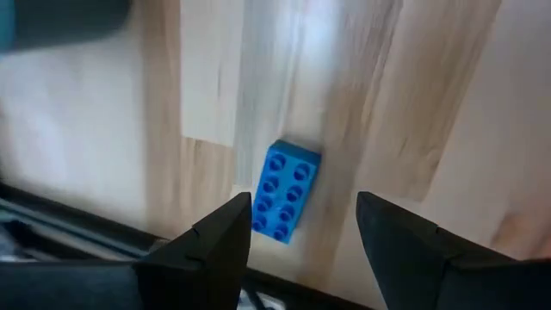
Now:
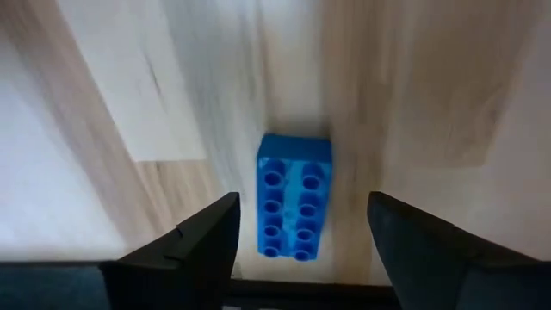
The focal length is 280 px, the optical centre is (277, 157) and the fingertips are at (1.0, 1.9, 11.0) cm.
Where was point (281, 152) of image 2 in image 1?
[286, 151]
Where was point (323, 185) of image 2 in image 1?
[307, 179]
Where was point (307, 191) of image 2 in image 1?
[296, 182]
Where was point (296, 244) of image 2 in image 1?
[277, 223]
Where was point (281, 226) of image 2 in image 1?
[270, 205]
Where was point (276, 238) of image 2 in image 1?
[264, 215]
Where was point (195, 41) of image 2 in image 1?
[255, 66]
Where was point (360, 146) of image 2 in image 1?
[340, 164]
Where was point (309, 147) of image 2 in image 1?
[306, 154]
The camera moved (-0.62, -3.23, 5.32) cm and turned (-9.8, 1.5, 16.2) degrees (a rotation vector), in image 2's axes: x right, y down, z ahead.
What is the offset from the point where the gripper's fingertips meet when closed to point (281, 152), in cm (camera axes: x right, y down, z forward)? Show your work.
Match in image 1: (286, 151)
Lens distortion: small
With the camera's turn undone = (286, 151) rotated by (9.8, -1.5, -16.2) degrees = (270, 102)
Parallax in y = 102 - 152 = -50 px
Pixels from centre = 102 - 157 = -55 px
Depth = (focal length × move down - pixels from centre × move ahead) / parallax = (280 × (-3.23) - (-55) × 5.32) / (-50) = (-904.4 - (-292.6)) / (-50) = -611.8 / (-50) = 12.2 cm
Right of the camera = (x - centre x) × depth / focal length = (281 - 277) × 12.2 / 280 = 0.2 cm
Down from the camera = (y - centre y) × depth / focal length = (152 - 157) × 12.2 / 280 = -0.2 cm
From the fingertips = (right, down, depth) - fingertips = (0.2, -0.2, 12.2) - (1.0, 1.9, 11.0) = (-0.8, -2.1, 1.2) cm
Between the fingers? no
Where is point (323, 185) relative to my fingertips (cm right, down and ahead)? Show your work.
Match in image 1: (307, 179)
Lens distortion: small
With the camera's turn undone = (307, 179) rotated by (9.8, -1.5, -16.2) degrees = (298, 123)
Parallax in y = 123 - 185 = -62 px
Pixels from centre = 123 - 157 = -34 px
Depth = (focal length × move down - pixels from centre × move ahead) / parallax = (280 × (-3.23) - (-34) × 5.32) / (-62) = (-904.4 - (-180.88)) / (-62) = -723.52 / (-62) = 11.7 cm
Right of the camera = (x - centre x) × depth / focal length = (323 - 277) × 11.7 / 280 = 1.9 cm
Down from the camera = (y - centre y) × depth / focal length = (185 - 157) × 11.7 / 280 = 1.2 cm
From the fingertips = (right, down, depth) - fingertips = (1.9, 1.2, 11.7) - (1.0, 1.9, 11.0) = (0.9, -0.7, 0.7) cm
Between the fingers? maybe
